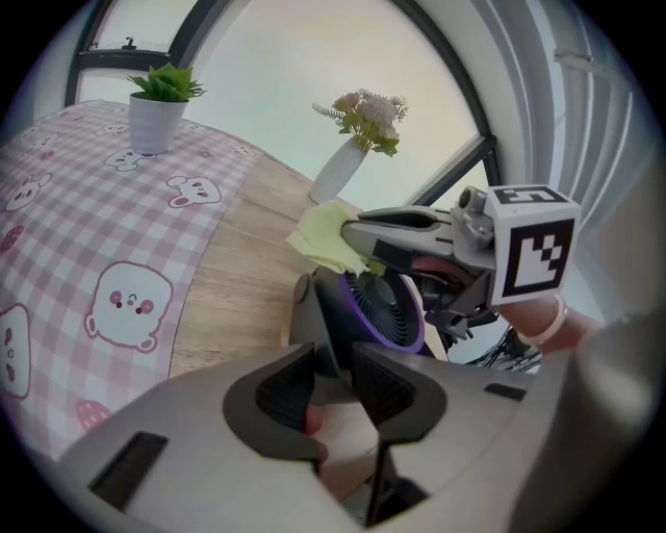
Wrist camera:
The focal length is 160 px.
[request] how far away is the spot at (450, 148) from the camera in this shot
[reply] Approx. 0.799 m.
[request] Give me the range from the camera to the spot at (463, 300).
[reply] Approx. 0.103 m.
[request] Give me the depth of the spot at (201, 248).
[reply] Approx. 0.147 m.
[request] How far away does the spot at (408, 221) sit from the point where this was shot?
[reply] Approx. 0.156 m.
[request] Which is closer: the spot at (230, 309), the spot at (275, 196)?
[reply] The spot at (230, 309).
